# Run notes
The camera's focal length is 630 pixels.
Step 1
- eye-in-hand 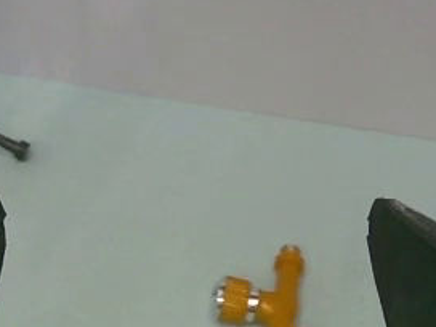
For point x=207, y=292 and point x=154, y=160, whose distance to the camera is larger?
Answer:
Point x=154, y=160
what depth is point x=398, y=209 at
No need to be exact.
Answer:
About 0.13 meters
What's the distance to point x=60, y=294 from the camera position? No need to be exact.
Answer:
About 0.57 meters
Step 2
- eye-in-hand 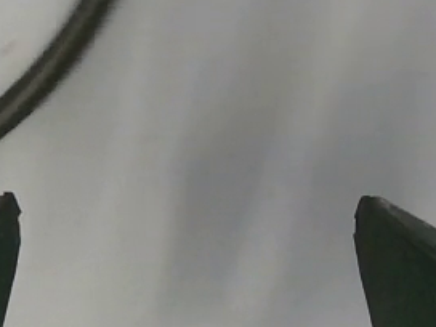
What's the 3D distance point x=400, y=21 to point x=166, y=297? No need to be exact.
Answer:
About 0.14 meters
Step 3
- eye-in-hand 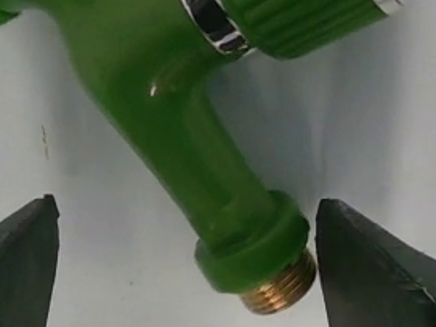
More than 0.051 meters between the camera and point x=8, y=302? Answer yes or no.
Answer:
Yes
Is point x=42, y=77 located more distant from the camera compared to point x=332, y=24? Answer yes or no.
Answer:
Yes
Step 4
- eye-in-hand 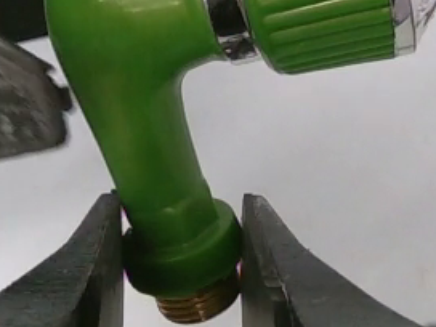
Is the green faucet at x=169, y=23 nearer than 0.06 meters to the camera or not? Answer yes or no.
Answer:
No
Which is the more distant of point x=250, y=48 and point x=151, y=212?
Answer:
Point x=151, y=212
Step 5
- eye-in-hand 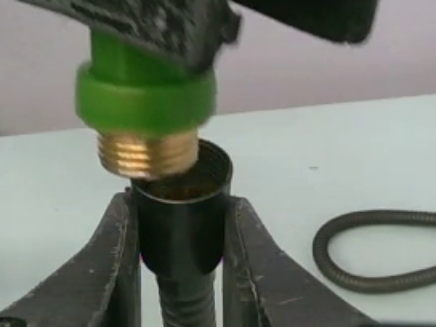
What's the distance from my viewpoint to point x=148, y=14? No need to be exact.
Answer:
About 0.09 meters
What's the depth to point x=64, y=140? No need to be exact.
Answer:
About 0.67 meters
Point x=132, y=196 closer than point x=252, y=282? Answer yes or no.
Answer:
No
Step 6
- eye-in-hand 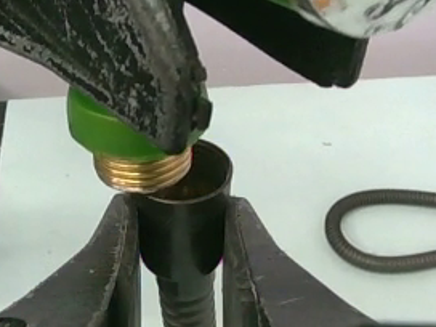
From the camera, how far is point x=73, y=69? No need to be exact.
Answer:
About 0.09 meters
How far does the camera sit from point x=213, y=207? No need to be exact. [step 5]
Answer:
About 0.13 meters
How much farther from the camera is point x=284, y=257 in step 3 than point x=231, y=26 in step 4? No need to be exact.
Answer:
0.04 meters
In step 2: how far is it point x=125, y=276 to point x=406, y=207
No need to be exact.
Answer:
About 0.11 meters
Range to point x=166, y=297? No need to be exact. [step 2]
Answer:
About 0.25 meters
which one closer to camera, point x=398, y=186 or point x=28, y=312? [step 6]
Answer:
Point x=28, y=312
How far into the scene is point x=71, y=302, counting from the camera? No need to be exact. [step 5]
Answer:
About 0.09 meters
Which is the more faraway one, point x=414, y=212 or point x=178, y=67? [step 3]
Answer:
Point x=414, y=212
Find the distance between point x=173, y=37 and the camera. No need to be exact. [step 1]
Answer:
About 0.78 meters
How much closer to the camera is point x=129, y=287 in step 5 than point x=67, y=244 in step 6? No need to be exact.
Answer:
0.44 meters
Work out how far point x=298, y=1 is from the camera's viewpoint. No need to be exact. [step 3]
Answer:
About 0.11 meters
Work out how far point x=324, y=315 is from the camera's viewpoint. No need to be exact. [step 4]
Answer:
About 0.08 meters
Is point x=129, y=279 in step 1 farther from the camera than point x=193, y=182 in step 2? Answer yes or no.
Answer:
Yes
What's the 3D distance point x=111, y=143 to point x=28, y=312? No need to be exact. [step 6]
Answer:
About 0.04 meters
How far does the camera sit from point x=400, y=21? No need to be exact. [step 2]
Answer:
About 0.23 meters
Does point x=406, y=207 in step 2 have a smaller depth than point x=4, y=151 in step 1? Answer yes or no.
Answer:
Yes
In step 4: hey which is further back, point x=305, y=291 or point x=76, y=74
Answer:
Point x=76, y=74
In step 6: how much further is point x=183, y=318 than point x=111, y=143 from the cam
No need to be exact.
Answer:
About 0.03 meters
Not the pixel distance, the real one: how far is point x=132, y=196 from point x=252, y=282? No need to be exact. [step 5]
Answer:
About 0.05 meters
